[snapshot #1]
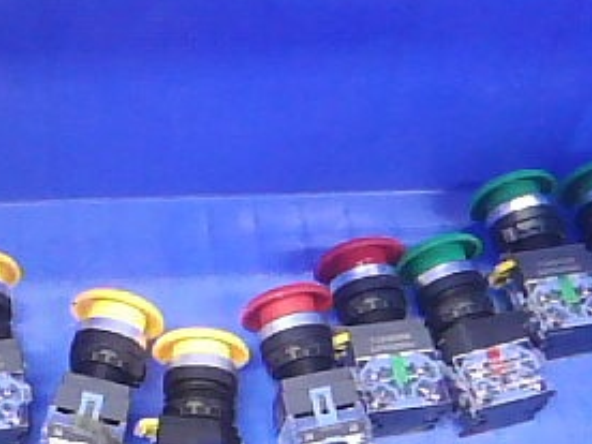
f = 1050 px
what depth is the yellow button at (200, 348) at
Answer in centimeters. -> 40.8 cm.
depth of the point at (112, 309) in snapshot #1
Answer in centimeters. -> 40.3 cm.
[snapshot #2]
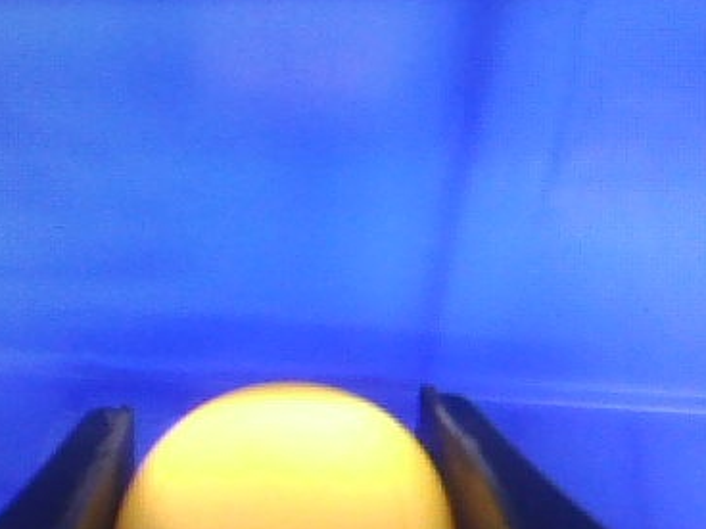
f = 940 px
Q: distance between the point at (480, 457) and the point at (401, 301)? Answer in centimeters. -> 3.9 cm.
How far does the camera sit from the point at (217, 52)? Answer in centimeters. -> 7.9 cm.
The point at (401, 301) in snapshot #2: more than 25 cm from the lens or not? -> No.
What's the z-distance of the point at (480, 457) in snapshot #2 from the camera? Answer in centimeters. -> 9.9 cm.
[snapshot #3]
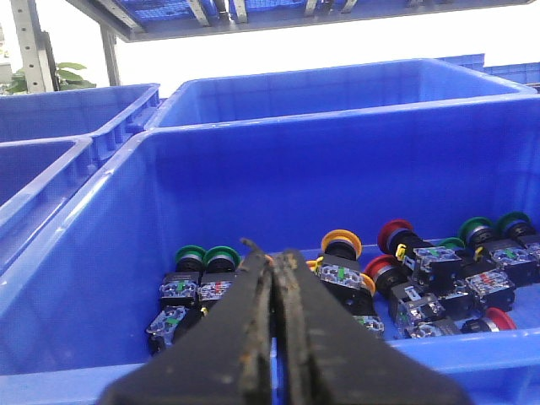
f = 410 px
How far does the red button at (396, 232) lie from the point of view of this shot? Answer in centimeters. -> 40.3 cm.
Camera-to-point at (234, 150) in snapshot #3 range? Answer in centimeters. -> 42.7 cm.
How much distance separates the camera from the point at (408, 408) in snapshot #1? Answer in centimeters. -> 41.3 cm.
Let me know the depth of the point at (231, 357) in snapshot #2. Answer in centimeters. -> 16.6 cm.
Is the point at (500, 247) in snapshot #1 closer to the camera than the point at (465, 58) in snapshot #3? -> Yes.
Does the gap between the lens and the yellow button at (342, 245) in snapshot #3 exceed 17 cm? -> Yes.
